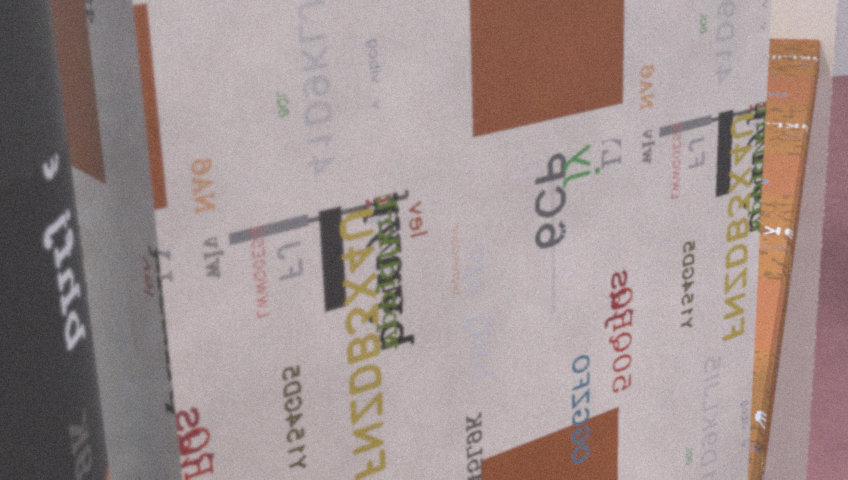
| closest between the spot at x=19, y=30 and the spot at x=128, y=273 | The spot at x=19, y=30. |
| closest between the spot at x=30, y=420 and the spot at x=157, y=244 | The spot at x=30, y=420. |
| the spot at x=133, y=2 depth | 23 cm. |
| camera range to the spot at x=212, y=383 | 25 cm. |
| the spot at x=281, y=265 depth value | 26 cm. |
